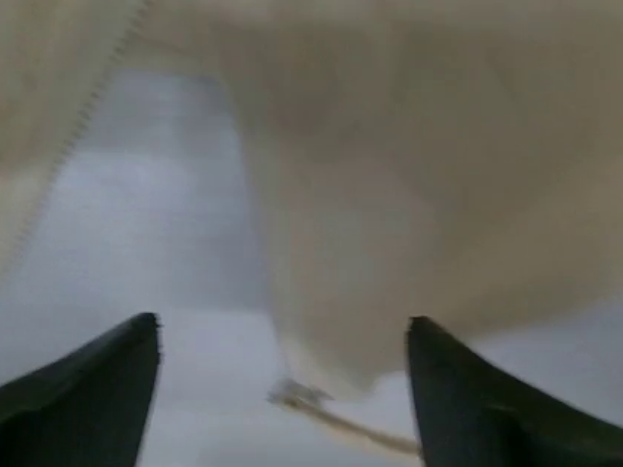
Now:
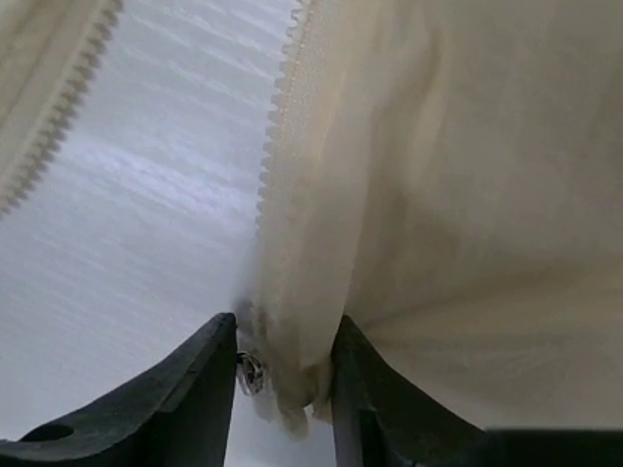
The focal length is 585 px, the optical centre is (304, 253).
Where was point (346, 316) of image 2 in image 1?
on the gripper
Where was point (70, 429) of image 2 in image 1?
on the gripper
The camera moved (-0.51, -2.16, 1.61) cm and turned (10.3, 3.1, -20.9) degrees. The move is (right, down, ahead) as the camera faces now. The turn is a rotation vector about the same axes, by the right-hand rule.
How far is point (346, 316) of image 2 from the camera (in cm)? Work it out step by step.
In image 1: it moves with the camera, so can't triangulate
Depth by eye ≈ 14.1 cm
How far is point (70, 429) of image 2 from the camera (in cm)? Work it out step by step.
In image 1: it moves with the camera, so can't triangulate
Depth by eye ≈ 7.7 cm
